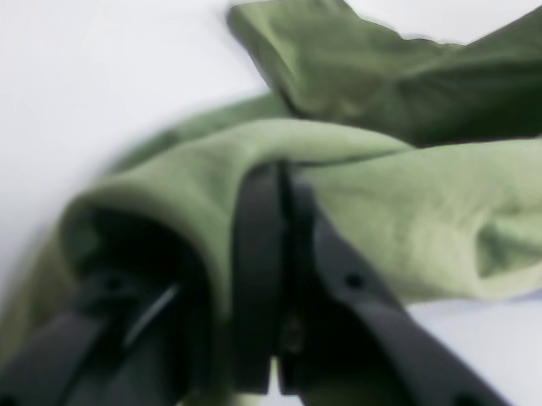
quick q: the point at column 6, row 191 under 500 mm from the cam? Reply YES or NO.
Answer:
YES
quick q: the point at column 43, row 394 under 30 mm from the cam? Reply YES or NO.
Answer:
NO
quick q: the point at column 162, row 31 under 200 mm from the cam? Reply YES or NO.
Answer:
NO
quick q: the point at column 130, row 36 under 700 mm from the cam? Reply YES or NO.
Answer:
YES
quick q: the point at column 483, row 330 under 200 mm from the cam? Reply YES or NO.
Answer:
NO
